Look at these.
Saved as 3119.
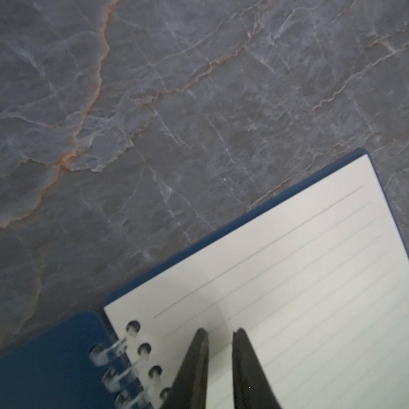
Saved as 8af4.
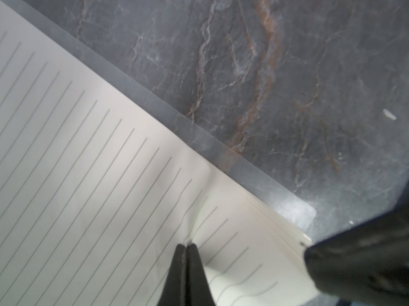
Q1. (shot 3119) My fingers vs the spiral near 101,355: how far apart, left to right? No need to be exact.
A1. 47 millimetres to the left

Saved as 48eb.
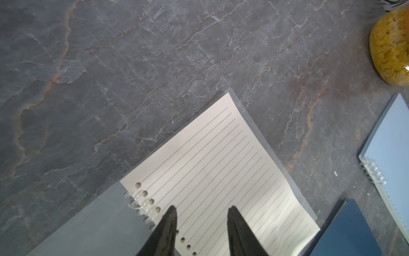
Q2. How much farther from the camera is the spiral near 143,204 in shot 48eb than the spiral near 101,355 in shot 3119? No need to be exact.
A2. 50 millimetres

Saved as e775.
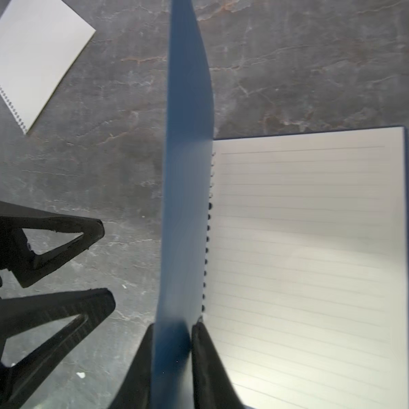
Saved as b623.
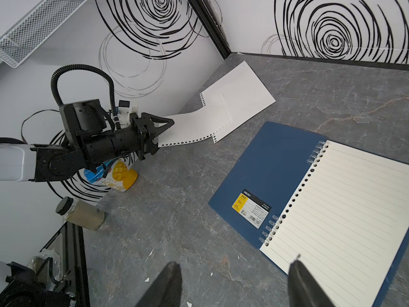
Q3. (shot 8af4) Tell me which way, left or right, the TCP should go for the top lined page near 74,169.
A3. Left

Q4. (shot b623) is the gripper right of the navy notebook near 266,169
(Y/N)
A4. N

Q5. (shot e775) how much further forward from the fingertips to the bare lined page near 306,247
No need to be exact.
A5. 84 millimetres

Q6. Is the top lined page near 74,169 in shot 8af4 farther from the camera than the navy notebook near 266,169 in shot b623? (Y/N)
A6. N

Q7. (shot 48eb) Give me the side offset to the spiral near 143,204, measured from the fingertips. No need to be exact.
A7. 58 millimetres to the left

